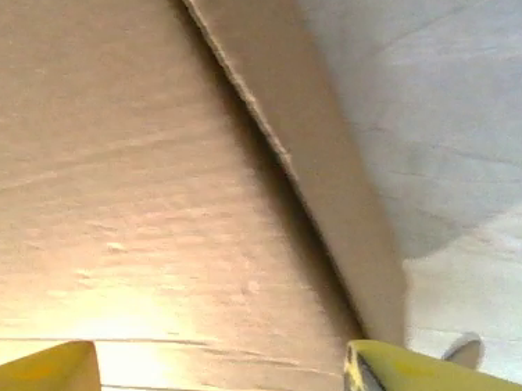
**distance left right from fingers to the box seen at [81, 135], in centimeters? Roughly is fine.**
For the box seen at [81, 135]: 3 cm to the left.

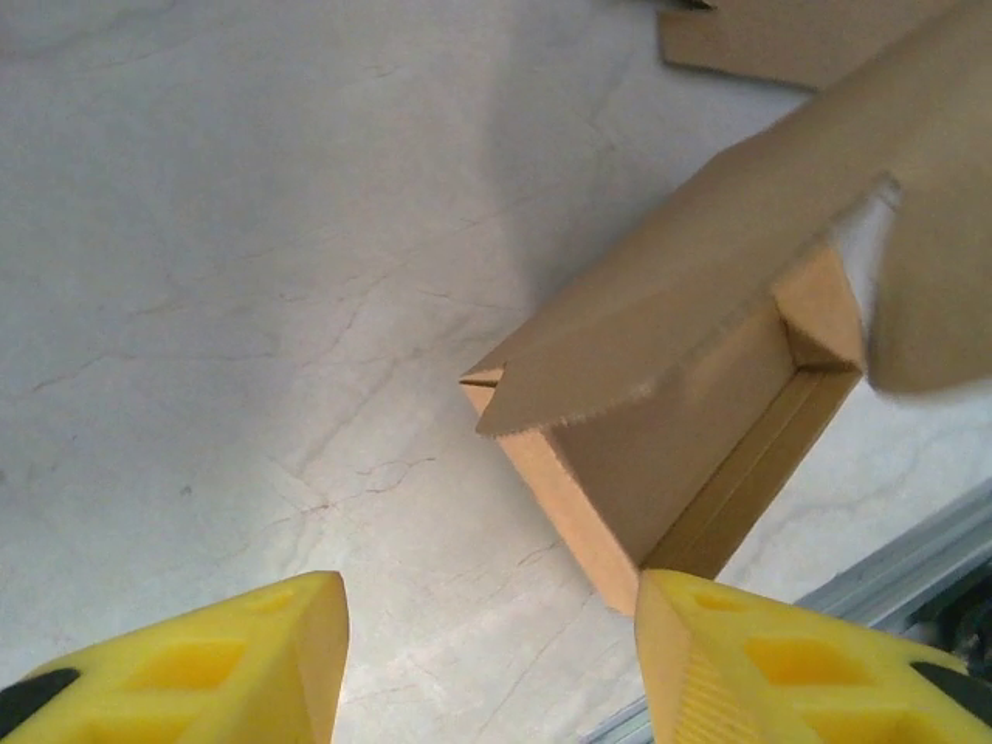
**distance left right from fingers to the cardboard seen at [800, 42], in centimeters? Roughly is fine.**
For the cardboard seen at [800, 42]: 20 cm to the right.

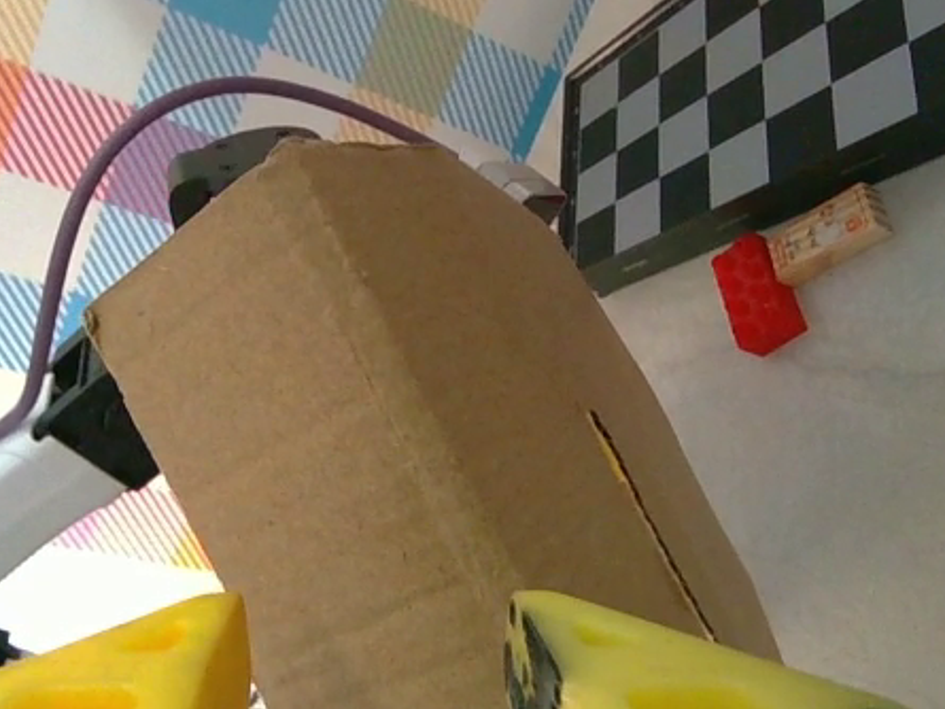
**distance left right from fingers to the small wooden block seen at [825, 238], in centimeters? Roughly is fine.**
For the small wooden block seen at [825, 238]: 24 cm to the right.

